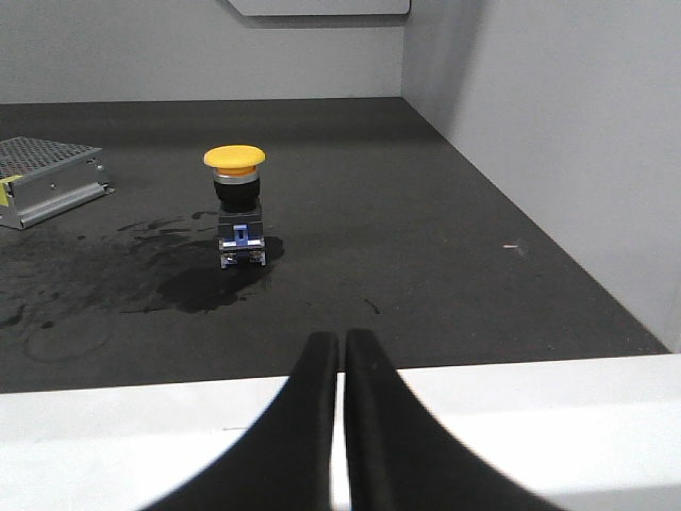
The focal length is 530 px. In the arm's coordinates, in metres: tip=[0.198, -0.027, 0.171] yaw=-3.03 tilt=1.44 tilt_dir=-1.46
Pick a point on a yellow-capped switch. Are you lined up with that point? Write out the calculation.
Yellow-capped switch: at (235, 208)
Spot straight below the gripper: below the image
Offset right in the image ~ -0.063 m
Offset up in the image ~ 0.216 m
Image right, in the arm's axes = (cos(yaw), sin(yaw)) = (cos(-3.03), sin(-3.03)) = (-0.994, -0.111)
Image up, in the arm's axes = (-sin(yaw), cos(yaw)) = (0.111, -0.994)
Move = offset right * image right + offset up * image up = -0.063 * (-0.994, -0.111) + 0.216 * (0.111, -0.994) = (0.087, -0.208) m
New position = tip + move = (0.198, -0.027) + (0.087, -0.208) = (0.285, -0.235) m
Length of the move = sqrt(0.087**2 + (-0.208)**2) = 0.225 m
Lined up (within 0.02 m)? 0.225 >= 0.02, so no
